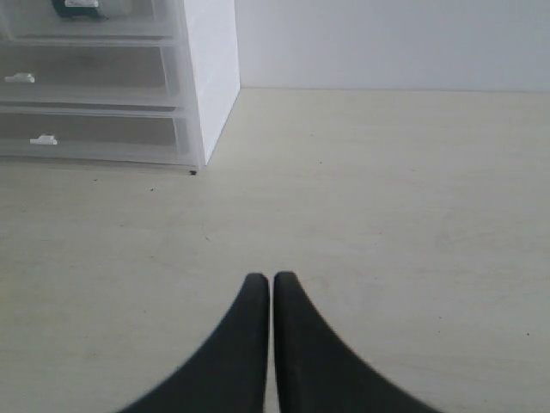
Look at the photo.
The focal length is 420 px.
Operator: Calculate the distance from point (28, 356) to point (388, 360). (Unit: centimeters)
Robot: around 25.2 centimetres
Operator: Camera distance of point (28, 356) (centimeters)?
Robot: around 30.2 centimetres
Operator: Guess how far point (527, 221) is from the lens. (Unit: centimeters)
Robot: around 40.4 centimetres
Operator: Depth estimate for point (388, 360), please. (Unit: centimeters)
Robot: around 29.2 centimetres
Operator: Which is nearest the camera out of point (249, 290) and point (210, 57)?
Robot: point (249, 290)
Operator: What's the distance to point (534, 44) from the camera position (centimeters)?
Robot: around 59.5 centimetres
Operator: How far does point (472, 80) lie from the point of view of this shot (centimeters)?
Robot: around 63.5 centimetres
